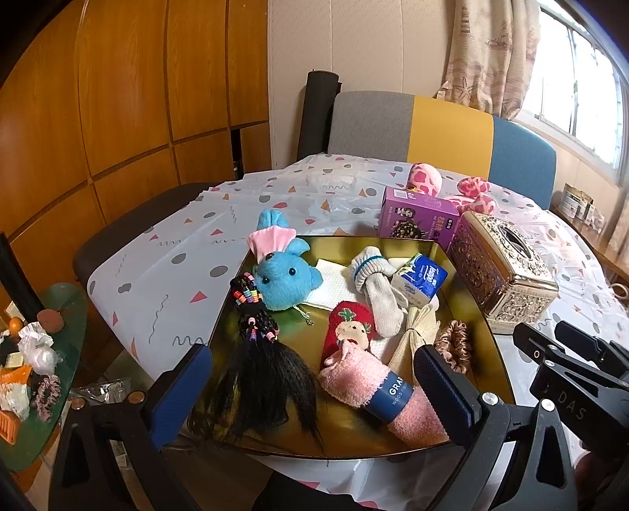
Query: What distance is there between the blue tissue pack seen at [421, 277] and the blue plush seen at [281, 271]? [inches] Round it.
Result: 7
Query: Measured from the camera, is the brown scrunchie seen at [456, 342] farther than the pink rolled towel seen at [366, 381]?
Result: Yes.
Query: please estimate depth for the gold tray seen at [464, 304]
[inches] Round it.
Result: 10
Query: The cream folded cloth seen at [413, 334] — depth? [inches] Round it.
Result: 9
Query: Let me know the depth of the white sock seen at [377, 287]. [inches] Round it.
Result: 11
